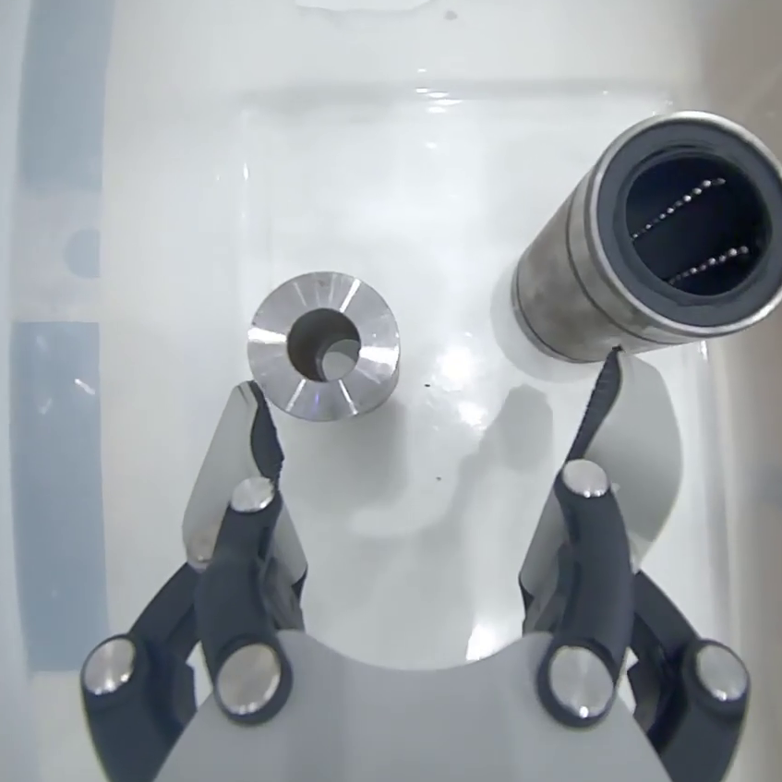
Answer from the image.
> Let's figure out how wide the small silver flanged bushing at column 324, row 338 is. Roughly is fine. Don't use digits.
Four centimetres
